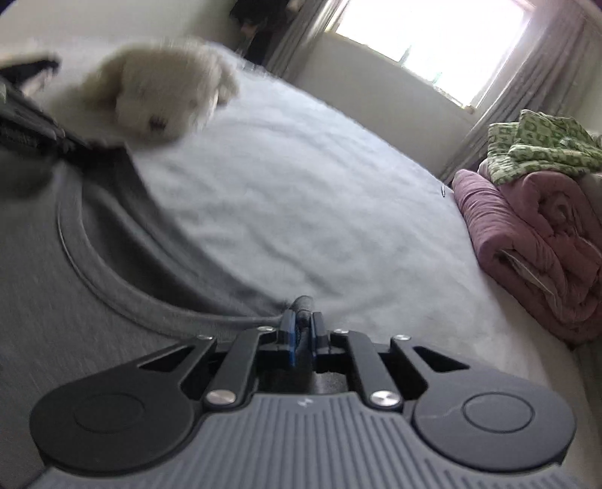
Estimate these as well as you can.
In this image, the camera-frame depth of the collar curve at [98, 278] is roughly 13 centimeters.
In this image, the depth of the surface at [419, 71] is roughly 178 centimeters.
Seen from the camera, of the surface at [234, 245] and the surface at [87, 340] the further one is the surface at [234, 245].
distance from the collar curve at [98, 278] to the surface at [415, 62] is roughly 245 centimeters
